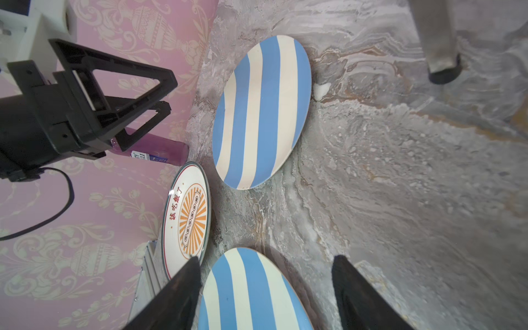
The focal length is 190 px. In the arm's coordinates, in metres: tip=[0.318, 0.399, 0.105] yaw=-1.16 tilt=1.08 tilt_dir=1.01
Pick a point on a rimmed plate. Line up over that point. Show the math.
Rimmed plate: at (187, 206)
Going straight down, the gripper lands at: (340, 254)
Gap right in the image ~ -0.298 m
Gap up in the image ~ 0.061 m
Image right, in the arm's axes = (cos(yaw), sin(yaw)) = (cos(-1.16), sin(-1.16)) = (0.399, -0.917)
Image up, in the arm's axes = (-sin(yaw), cos(yaw)) = (0.917, 0.399)
Move = gap right * image right + gap up * image up = -0.298 * (0.399, -0.917) + 0.061 * (0.917, 0.399) = (-0.063, 0.298) m
Goal = tip + move = (0.318, 0.399) + (-0.063, 0.298) = (0.255, 0.697) m
Distance to move = sqrt((-0.063)**2 + 0.298**2) = 0.305 m
Lined up already (within 0.02 m)? 0.305 >= 0.02, so no
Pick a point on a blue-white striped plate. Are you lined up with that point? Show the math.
Blue-white striped plate: at (264, 100)
Going straight down, the gripper lands at: (340, 254)
Gap right in the image ~ -0.076 m
Gap up in the image ~ 0.175 m
Image right, in the arm's axes = (cos(yaw), sin(yaw)) = (cos(-1.16), sin(-1.16)) = (0.399, -0.917)
Image up, in the arm's axes = (-sin(yaw), cos(yaw)) = (0.917, 0.399)
Move = gap right * image right + gap up * image up = -0.076 * (0.399, -0.917) + 0.175 * (0.917, 0.399) = (0.130, 0.140) m
Goal = tip + move = (0.318, 0.399) + (0.130, 0.140) = (0.448, 0.539) m
Distance to move = sqrt(0.130**2 + 0.140**2) = 0.191 m
Lined up (within 0.02 m)? 0.191 >= 0.02, so no
